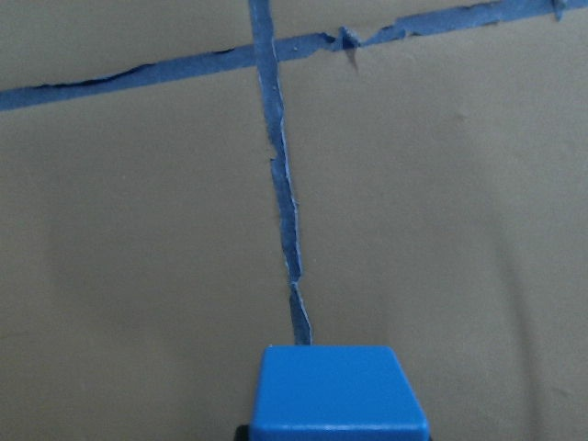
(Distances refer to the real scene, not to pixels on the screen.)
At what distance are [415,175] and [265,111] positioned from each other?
0.073m

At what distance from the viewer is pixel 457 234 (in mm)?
185

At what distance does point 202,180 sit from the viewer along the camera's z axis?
0.196m

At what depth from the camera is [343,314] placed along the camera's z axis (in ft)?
0.627

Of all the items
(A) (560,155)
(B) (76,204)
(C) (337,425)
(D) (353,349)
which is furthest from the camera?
(B) (76,204)

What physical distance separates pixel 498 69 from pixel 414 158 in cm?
5.1

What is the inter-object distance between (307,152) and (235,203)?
40 millimetres

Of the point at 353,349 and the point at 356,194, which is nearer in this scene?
the point at 353,349

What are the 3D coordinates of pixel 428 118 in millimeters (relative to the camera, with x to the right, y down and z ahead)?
(58, -44, 185)

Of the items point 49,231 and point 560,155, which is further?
point 49,231

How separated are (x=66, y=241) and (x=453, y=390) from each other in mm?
192

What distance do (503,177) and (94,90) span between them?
19.1cm

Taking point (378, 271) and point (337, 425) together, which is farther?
point (378, 271)

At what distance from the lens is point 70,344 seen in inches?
8.09

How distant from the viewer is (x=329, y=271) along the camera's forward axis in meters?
0.191

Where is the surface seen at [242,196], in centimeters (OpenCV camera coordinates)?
(-2.4, -1.1, 19.5)

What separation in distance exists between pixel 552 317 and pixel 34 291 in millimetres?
239

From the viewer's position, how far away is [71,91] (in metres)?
0.202

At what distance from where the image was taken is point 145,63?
0.649 ft

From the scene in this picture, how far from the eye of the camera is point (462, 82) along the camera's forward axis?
0.183m

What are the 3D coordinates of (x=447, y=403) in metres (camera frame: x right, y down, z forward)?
(0.067, 0.081, 0.187)

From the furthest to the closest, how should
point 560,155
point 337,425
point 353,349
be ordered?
point 560,155, point 353,349, point 337,425

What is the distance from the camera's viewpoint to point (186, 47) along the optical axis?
196 millimetres
